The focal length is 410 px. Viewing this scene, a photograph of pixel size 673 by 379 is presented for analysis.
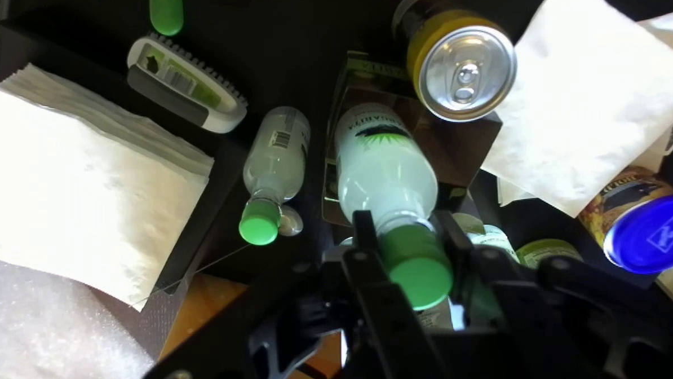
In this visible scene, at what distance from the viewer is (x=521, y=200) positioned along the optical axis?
0.457 meters

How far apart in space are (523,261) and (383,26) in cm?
30.8

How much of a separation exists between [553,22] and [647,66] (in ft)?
0.323

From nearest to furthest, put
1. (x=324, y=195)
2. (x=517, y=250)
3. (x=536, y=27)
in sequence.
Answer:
(x=324, y=195)
(x=536, y=27)
(x=517, y=250)

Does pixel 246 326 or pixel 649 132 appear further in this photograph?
pixel 649 132

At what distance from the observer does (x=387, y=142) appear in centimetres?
21.0

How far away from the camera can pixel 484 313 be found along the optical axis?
116mm

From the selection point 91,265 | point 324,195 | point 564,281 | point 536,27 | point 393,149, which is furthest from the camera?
point 91,265

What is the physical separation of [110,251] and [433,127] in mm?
311

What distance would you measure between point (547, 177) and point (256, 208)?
1.025ft

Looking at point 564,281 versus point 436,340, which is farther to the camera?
point 564,281

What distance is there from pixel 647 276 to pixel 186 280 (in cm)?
56.8

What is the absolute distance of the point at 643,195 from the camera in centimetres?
40.0

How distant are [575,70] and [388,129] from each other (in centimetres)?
24.6

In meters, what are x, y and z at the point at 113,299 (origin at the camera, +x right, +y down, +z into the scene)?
(-0.297, 0.146, 0.545)

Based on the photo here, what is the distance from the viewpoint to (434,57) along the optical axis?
9.08 inches

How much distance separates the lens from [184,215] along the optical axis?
1.185ft

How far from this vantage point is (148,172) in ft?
1.125

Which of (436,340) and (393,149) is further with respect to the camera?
(393,149)

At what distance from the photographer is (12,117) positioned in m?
0.313

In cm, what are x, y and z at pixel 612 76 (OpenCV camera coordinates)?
(24.7, -10.1, 37.5)

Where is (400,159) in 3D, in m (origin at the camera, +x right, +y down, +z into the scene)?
(0.031, -0.014, 0.199)

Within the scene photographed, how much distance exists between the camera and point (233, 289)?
51.1 cm
